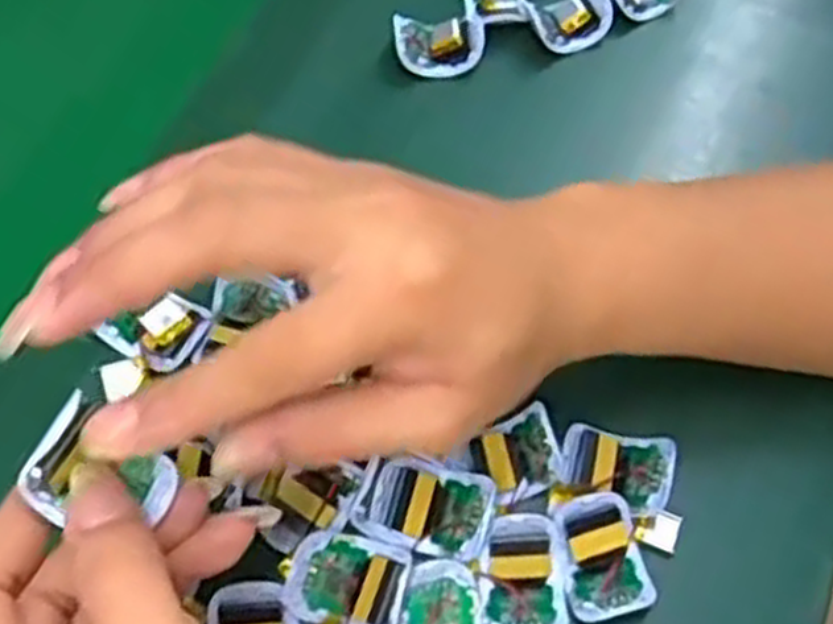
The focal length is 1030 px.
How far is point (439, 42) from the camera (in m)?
0.49
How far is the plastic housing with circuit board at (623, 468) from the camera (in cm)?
38.9
